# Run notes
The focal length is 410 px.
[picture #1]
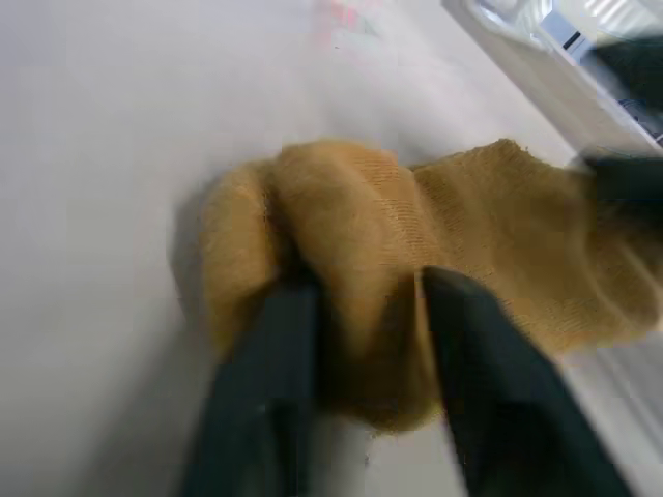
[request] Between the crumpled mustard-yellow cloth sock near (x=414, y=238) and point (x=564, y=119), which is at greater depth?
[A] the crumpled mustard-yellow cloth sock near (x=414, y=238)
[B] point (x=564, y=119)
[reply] [B]
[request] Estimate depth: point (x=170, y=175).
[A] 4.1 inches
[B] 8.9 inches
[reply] [A]
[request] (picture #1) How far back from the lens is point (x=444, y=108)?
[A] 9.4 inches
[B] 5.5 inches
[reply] [A]
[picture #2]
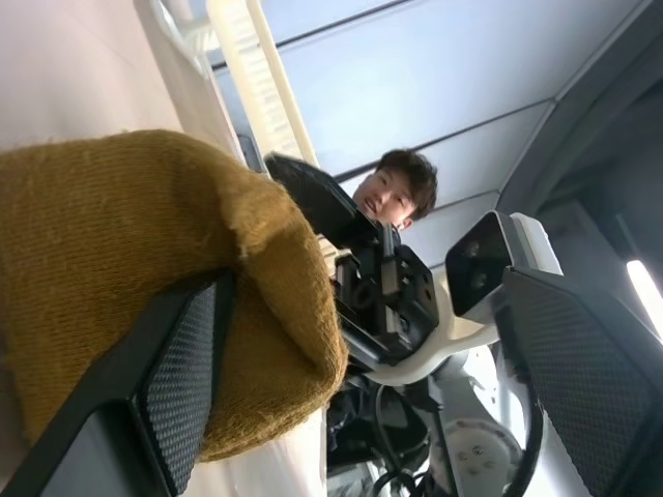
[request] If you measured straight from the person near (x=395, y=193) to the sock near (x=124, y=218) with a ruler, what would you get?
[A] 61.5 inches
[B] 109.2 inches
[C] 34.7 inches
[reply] [C]
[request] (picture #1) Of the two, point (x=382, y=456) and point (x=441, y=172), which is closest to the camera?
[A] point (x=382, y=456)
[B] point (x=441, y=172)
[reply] [A]
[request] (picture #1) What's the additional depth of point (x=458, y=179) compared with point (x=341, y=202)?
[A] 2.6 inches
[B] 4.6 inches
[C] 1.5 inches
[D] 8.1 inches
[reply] [A]
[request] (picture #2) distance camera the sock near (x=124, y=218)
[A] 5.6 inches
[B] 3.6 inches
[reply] [B]
